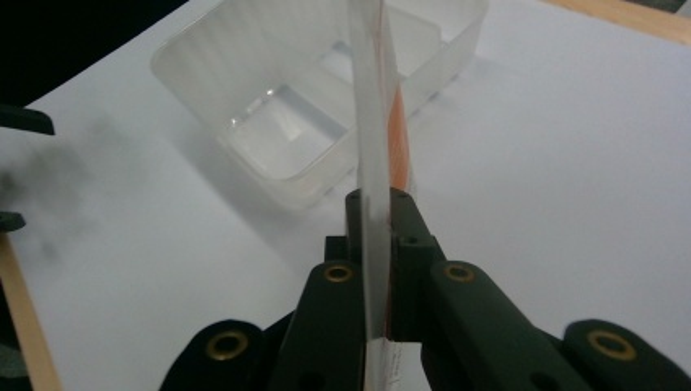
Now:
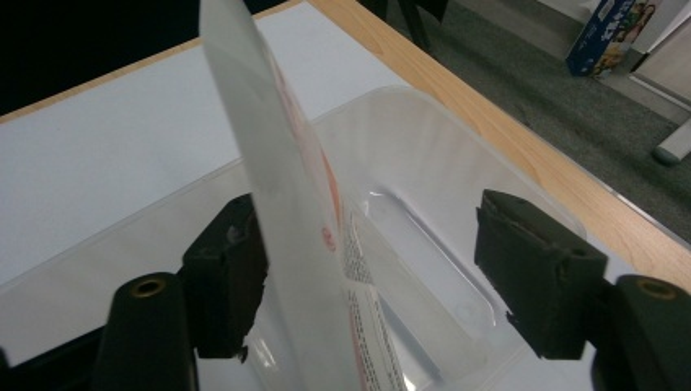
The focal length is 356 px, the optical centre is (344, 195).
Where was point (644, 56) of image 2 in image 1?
out of view
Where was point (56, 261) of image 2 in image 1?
[189, 29]
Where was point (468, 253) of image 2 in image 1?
[442, 24]
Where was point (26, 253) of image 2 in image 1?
[154, 104]
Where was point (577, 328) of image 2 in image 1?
on the gripper
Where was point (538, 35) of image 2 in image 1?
out of view
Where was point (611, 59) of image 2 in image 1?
out of view
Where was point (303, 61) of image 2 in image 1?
out of view
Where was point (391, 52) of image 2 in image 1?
out of view
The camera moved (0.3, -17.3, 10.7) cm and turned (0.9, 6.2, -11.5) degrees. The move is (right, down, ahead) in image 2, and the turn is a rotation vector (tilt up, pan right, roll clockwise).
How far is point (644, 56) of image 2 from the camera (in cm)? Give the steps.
In image 1: out of view, so can't triangulate
Estimated depth ≈ 120.1 cm
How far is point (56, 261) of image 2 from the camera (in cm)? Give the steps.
In image 1: (189, 29)
Lens distortion: small
With the camera's turn undone = (189, 29) rotated by (-0.9, -6.2, 11.5) degrees = (181, -5)
Shift in y = -5 - 261 = -266 px
Pixels from centre = -5 - 195 = -200 px
Depth = (focal length × move down - pixels from centre × move ahead) / shift = (356 × (-17.3) - (-200) × 10.7) / (-266) = (-6158.8 - (-2140)) / (-266) = -4018.8 / (-266) = 15.1 cm
